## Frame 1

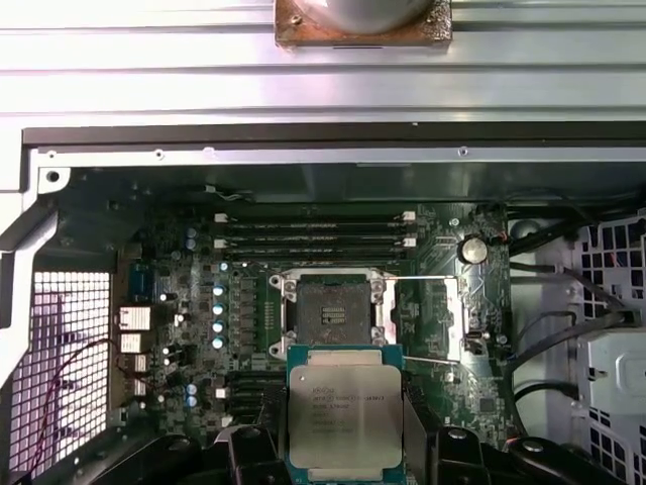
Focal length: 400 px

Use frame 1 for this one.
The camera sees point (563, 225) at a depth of thirty-three centimetres.
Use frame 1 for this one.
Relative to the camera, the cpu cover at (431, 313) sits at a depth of thirty-two centimetres.
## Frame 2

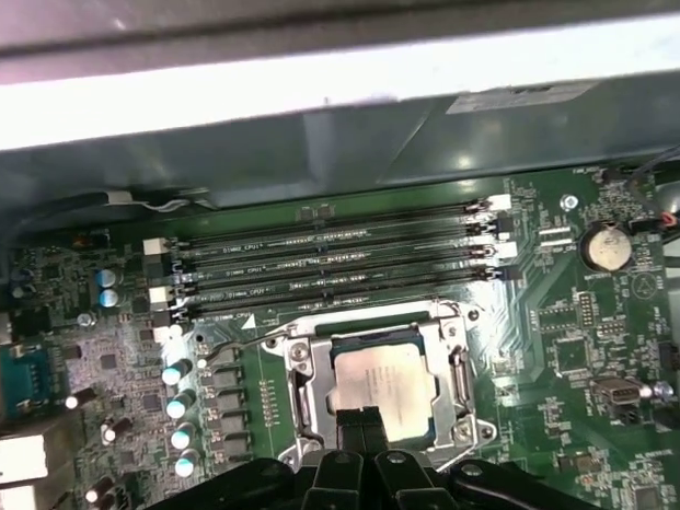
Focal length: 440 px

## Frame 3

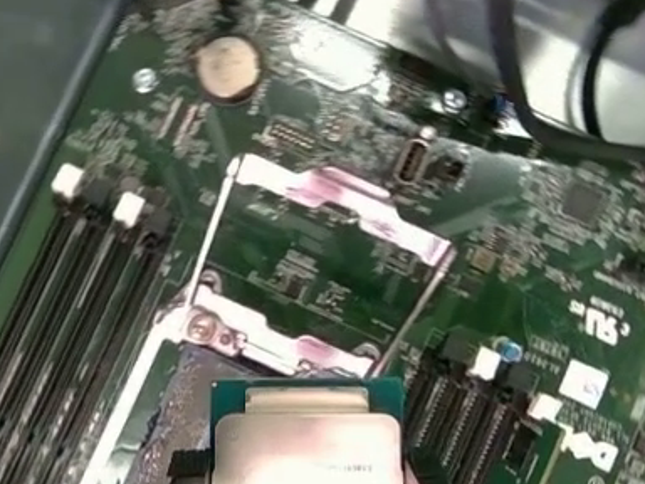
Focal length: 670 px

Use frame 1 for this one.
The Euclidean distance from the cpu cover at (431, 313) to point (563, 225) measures thirteen centimetres.
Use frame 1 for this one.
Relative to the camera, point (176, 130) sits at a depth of eighteen centimetres.
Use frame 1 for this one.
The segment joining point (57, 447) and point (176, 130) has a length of twenty centimetres.
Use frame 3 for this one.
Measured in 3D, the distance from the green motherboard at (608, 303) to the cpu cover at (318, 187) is ten centimetres.
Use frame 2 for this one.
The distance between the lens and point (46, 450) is seventeen centimetres.
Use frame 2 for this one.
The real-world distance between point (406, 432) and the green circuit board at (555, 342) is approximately eight centimetres.
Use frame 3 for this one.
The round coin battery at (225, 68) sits twenty-one centimetres from the camera.
